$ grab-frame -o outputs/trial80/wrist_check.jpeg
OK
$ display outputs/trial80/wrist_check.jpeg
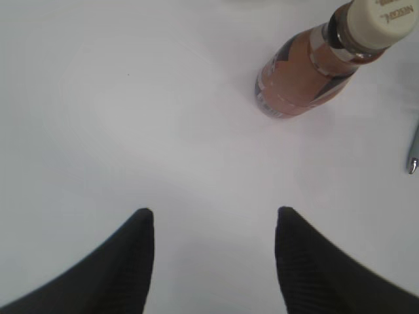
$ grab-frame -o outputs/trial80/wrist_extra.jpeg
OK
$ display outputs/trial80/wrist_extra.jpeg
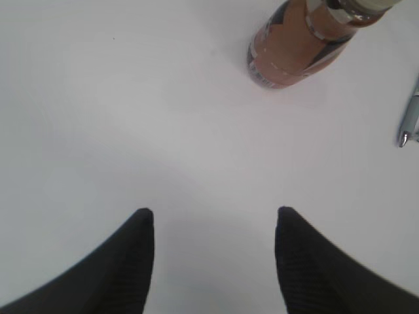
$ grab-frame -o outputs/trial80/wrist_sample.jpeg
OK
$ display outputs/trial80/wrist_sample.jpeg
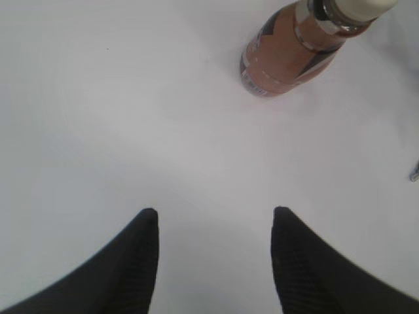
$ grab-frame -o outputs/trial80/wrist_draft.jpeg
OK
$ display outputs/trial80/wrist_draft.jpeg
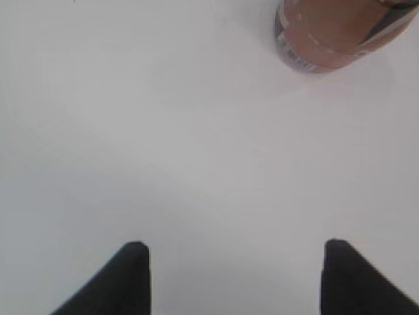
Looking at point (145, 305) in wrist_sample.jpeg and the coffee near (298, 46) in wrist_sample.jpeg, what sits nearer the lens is point (145, 305) in wrist_sample.jpeg.
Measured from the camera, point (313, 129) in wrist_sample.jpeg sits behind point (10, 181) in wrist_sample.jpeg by 5.2 centimeters.
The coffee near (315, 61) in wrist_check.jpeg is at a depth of 20.9 centimeters.
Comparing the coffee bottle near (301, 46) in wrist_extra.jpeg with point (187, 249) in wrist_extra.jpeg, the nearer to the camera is the coffee bottle near (301, 46) in wrist_extra.jpeg.
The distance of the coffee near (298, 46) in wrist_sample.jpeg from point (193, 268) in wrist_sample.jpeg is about 20.4 centimeters.
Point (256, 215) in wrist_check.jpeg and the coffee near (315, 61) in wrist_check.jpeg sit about 15.4 centimeters from each other.
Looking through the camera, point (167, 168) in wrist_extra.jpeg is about 28.6 centimeters away.
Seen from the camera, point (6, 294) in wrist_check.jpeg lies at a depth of 26.5 centimeters.
